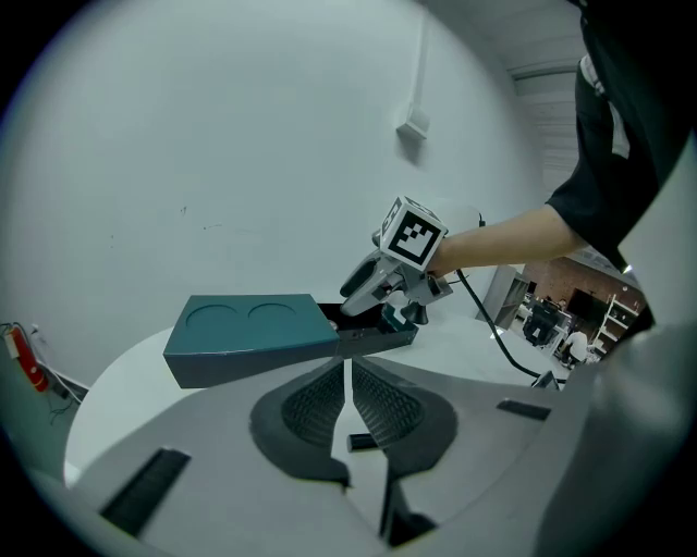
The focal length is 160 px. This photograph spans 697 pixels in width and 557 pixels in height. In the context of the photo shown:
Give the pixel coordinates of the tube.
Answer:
(364, 441)

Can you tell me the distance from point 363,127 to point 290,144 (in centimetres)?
19.0

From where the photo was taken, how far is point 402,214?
183mm

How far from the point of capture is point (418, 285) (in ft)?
0.75

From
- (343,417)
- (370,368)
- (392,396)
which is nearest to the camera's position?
(392,396)

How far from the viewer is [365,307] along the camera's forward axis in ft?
0.87

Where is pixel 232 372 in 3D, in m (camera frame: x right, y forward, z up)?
(-0.150, 0.172, -0.123)

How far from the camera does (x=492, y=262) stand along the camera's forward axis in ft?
0.64

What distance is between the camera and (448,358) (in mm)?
340

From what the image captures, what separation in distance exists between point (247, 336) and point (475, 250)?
33.8 centimetres

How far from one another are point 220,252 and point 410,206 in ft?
1.29

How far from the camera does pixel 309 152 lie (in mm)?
316

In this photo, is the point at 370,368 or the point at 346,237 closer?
the point at 370,368

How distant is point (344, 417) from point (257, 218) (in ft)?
1.34

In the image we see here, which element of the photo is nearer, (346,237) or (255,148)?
(255,148)

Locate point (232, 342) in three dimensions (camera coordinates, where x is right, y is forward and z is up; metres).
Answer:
(-0.148, 0.179, -0.082)

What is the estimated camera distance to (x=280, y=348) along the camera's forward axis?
0.649 ft

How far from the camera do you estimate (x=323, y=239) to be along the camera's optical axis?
408 mm
